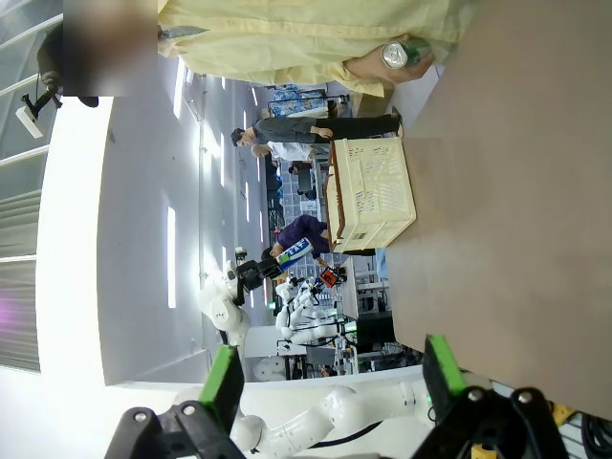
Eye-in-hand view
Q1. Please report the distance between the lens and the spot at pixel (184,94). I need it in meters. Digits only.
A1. 3.838

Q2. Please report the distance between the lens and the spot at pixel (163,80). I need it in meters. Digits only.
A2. 3.235

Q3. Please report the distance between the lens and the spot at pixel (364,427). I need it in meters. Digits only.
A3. 0.906

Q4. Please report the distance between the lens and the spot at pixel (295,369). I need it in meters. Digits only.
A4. 5.463

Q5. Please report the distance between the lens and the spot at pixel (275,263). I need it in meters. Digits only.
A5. 1.145

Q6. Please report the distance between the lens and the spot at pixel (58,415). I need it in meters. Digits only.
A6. 1.837

